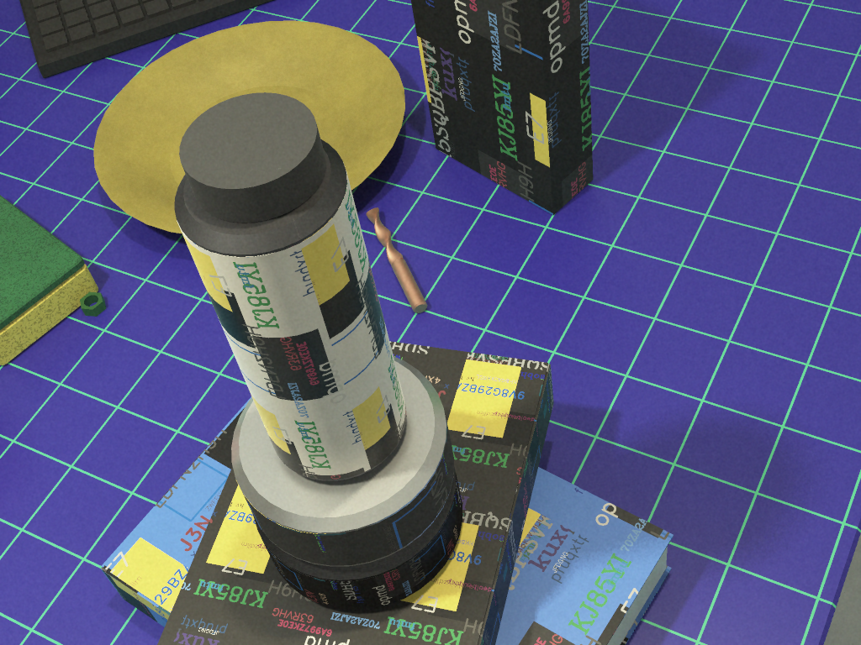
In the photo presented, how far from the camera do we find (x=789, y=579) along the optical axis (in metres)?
0.537

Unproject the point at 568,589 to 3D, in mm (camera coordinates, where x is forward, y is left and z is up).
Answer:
(513, -60, -117)

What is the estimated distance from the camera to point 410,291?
664 mm

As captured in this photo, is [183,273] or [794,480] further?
[183,273]

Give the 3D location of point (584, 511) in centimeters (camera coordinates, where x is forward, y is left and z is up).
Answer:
(53.6, -7.0, -8.6)

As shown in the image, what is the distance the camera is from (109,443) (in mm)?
635

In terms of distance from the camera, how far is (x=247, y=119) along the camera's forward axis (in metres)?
0.349

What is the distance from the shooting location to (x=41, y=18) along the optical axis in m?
0.864

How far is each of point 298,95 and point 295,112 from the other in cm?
45.6

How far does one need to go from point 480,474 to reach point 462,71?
259 millimetres

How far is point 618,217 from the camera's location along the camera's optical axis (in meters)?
0.690

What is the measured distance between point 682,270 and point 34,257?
0.374 m

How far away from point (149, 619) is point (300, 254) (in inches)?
11.52

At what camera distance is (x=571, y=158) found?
67.9 centimetres

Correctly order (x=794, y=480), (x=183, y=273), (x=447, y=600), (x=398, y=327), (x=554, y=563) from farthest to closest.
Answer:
(x=183, y=273) > (x=398, y=327) > (x=794, y=480) > (x=554, y=563) > (x=447, y=600)

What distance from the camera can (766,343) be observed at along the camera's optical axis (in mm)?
621

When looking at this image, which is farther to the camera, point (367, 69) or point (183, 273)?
point (367, 69)

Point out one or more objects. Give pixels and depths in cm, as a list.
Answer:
- cap (253, 157): 33.8 cm
